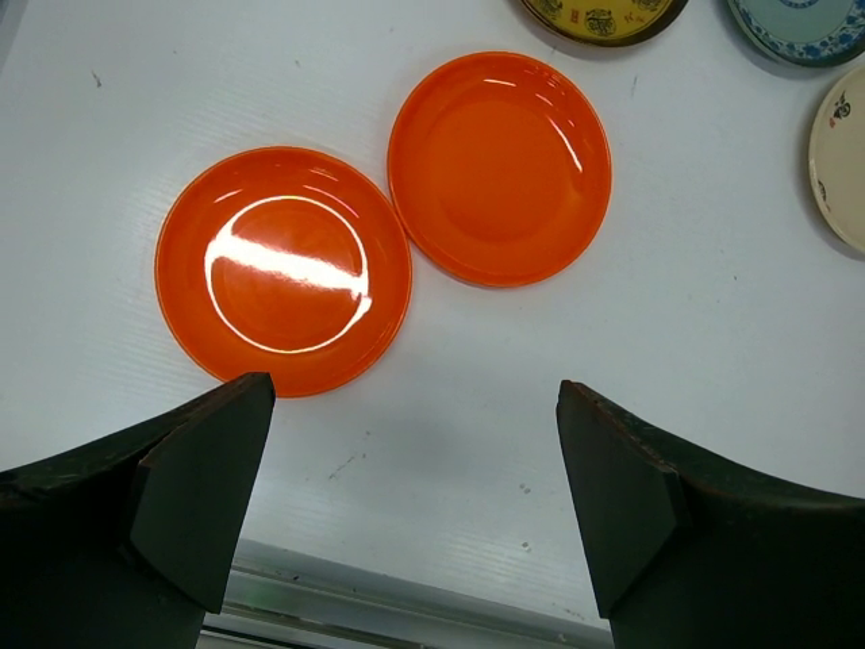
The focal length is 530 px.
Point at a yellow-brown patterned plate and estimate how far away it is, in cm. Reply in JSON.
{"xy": [608, 23], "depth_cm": 36.4}
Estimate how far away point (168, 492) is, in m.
0.09
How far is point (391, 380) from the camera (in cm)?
34.9
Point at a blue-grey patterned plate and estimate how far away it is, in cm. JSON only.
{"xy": [803, 33], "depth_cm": 39.4}
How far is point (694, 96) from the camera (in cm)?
38.3
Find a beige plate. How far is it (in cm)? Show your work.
Position in the image: (835, 152)
Endpoints: (836, 84), (836, 231)
Span in the image = 231 - 84 = 147 px
Actual span ≈ 10.7 cm
Distance from the camera = focal length * actual span / span in the image = 530 * 10.7 / 147 = 38.6 cm
